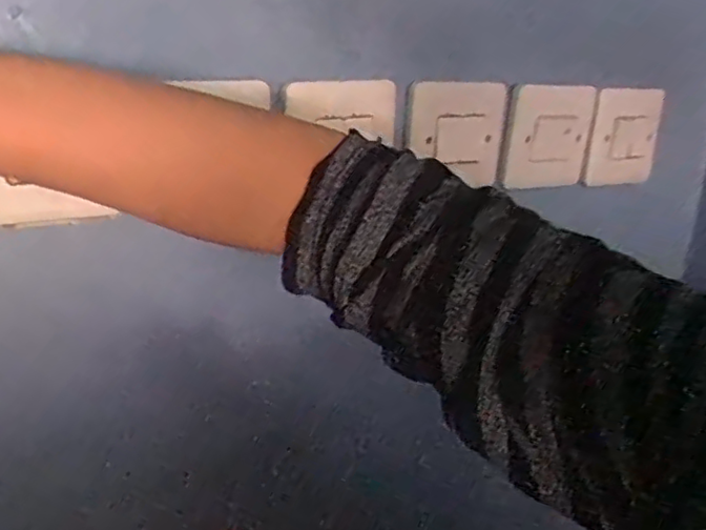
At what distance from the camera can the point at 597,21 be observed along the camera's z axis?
0.491m

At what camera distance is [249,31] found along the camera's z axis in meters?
0.468

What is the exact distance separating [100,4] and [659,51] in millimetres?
422

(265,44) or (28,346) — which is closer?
(28,346)

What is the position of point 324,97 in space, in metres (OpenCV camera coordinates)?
(-0.018, -0.107, 0.435)

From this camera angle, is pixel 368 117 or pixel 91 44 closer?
pixel 91 44

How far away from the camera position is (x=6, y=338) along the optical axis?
1.329ft

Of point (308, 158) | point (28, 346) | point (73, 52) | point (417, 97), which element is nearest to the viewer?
point (308, 158)

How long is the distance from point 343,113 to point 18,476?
307 mm

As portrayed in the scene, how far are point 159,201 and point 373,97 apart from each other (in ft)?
0.619

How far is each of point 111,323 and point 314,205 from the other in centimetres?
18.5

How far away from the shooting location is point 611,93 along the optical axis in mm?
555

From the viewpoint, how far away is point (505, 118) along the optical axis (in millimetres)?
505

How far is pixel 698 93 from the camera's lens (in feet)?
2.029

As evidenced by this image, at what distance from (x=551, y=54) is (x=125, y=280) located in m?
0.361

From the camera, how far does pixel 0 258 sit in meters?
0.384

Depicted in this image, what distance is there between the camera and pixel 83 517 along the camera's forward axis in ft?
1.439

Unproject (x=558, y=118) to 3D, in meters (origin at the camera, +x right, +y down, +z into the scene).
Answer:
(0.160, -0.114, 0.530)

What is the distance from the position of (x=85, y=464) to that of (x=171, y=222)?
207mm

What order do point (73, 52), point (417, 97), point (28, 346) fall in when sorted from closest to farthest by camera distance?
point (73, 52) < point (28, 346) < point (417, 97)

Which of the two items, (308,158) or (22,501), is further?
(22,501)

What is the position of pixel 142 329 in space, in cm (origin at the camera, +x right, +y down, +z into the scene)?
(-13.3, 4.1, 43.0)

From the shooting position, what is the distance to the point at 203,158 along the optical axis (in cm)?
30.3
